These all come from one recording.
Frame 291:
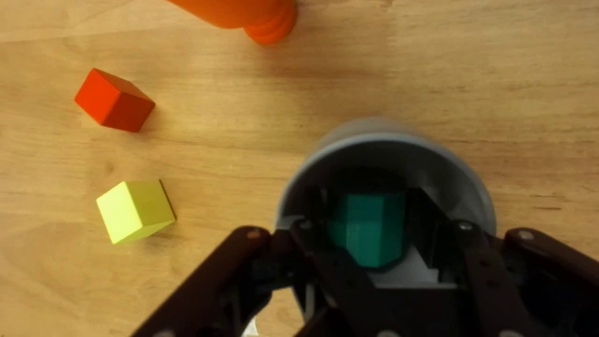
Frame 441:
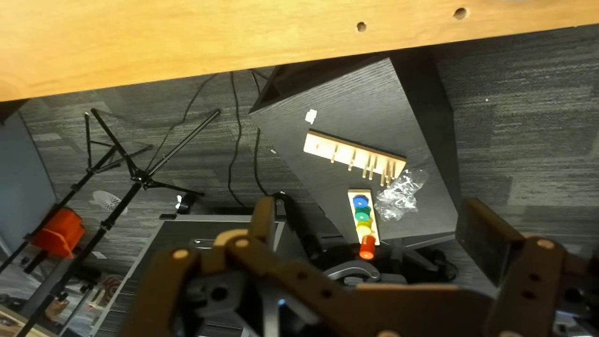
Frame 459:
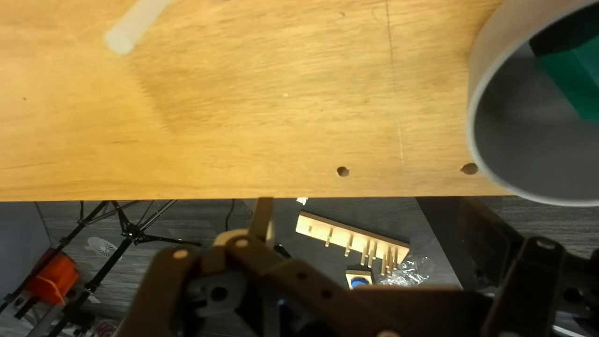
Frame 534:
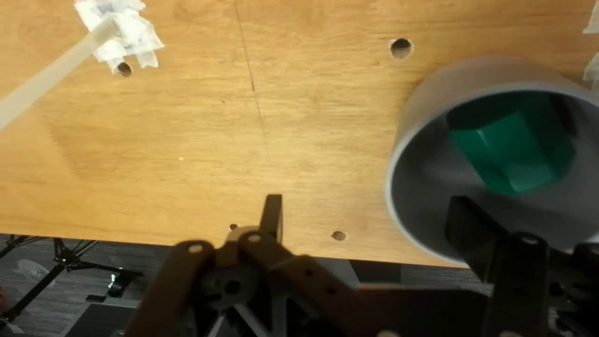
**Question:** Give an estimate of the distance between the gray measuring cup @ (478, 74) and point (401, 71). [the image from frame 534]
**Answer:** 4.6 cm

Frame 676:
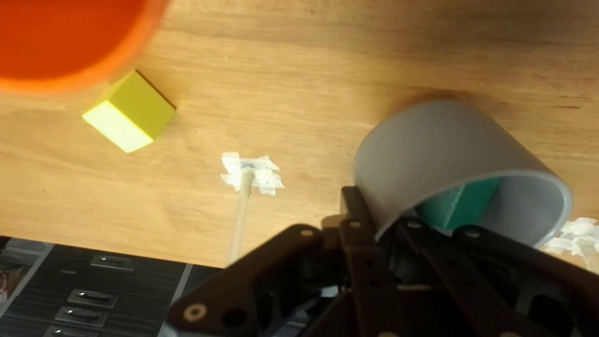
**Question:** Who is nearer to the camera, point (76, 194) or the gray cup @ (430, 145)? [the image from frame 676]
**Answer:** The gray cup @ (430, 145)

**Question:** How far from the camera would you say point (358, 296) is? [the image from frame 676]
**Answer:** 8.2 cm

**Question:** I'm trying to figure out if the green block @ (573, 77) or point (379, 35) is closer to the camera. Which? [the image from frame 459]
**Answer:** The green block @ (573, 77)

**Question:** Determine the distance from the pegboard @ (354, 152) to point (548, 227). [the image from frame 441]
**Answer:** 114.6 cm

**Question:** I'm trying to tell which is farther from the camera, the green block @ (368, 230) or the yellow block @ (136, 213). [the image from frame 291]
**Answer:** The yellow block

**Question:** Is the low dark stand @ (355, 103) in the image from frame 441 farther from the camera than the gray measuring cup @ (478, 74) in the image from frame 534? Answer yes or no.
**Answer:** Yes

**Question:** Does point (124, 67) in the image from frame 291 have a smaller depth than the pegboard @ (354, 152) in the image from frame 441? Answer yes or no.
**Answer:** Yes

